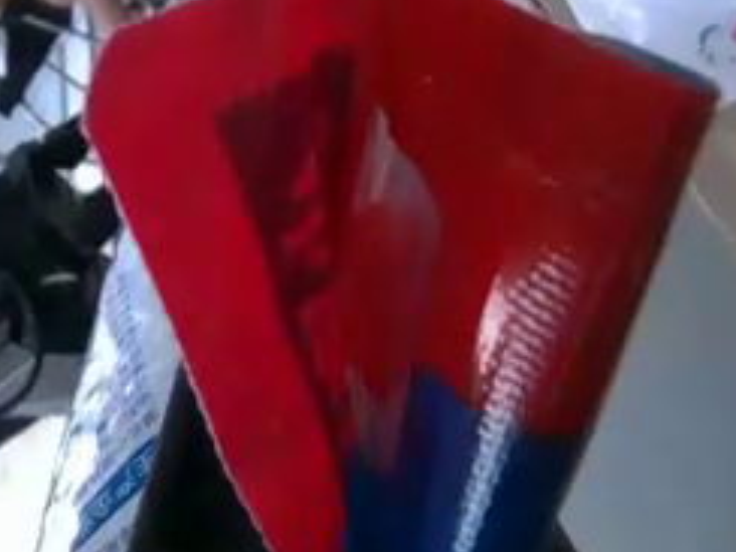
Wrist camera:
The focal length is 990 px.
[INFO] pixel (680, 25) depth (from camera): 0.50 m.
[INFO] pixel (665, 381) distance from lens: 1.41 m.
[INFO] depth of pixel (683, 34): 0.50 m.
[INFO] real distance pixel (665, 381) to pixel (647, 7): 0.99 m.
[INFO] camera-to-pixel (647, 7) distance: 0.50 m.
